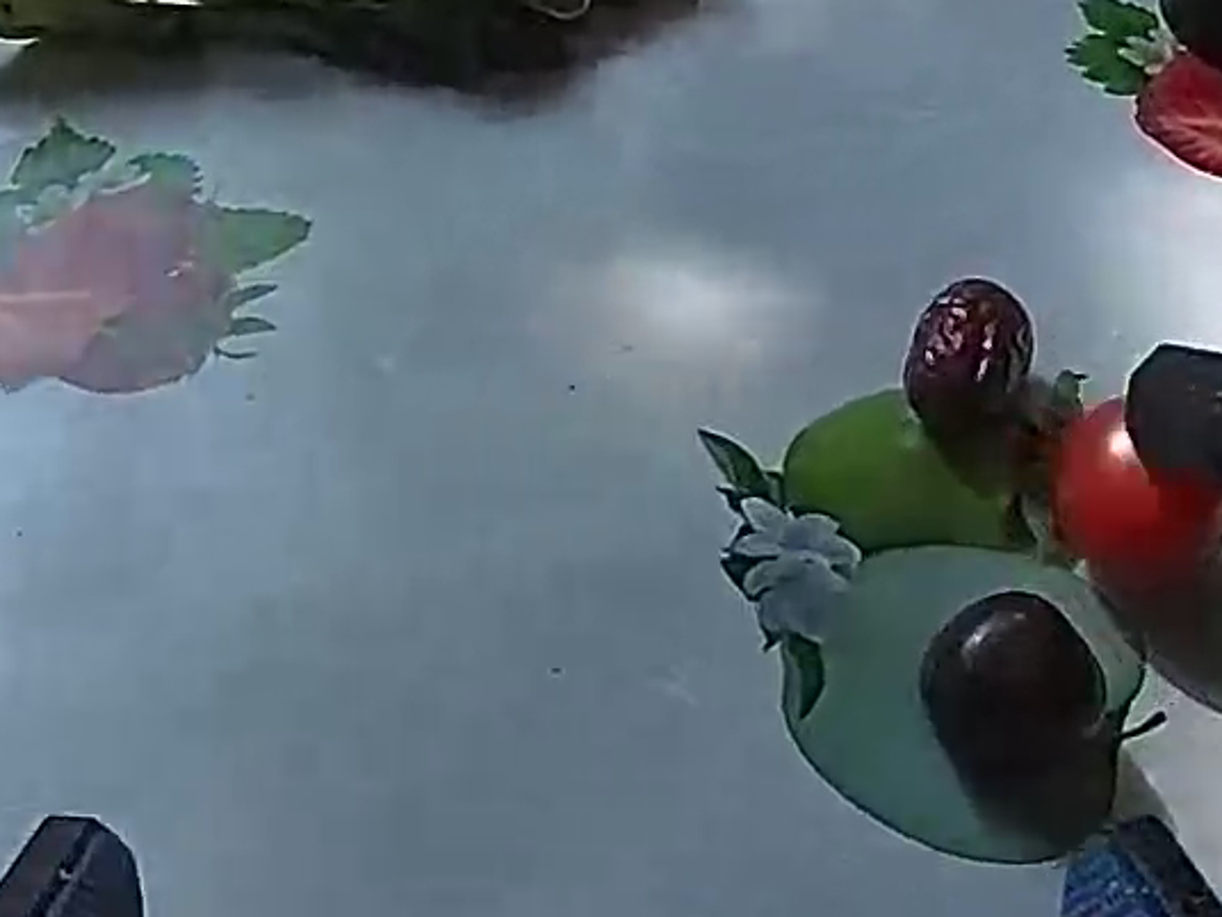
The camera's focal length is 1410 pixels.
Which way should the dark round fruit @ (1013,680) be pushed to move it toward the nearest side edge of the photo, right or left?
Right
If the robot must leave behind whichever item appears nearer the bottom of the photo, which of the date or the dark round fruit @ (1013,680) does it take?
The date
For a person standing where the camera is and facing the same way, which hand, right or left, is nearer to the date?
Right
